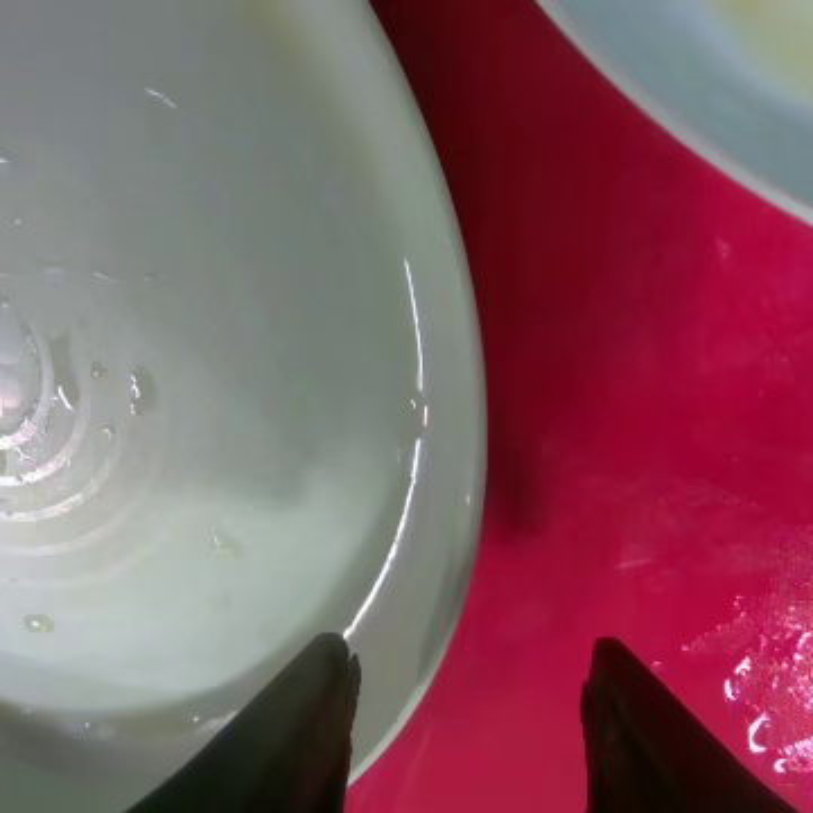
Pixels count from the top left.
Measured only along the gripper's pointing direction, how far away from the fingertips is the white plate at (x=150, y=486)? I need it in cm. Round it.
3
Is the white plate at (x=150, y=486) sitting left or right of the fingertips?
left
